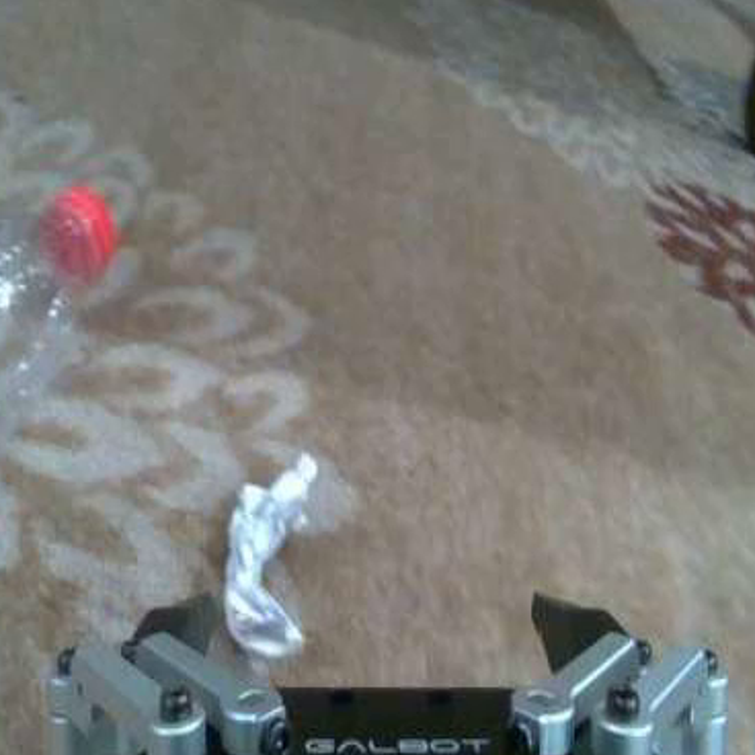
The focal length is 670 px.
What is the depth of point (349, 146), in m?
0.505
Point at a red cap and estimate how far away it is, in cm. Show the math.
Pixel: (81, 234)
Endpoints: (45, 252), (113, 218)
Span in the image = √((113 - 45)² + (252 - 218)²) = 76 px
Real span ≈ 3.3 cm
Depth = focal length × real span / span in the image = 670 × 3.3 / 76 = 29.1 cm
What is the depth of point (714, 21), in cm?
112.9
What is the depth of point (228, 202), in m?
0.418
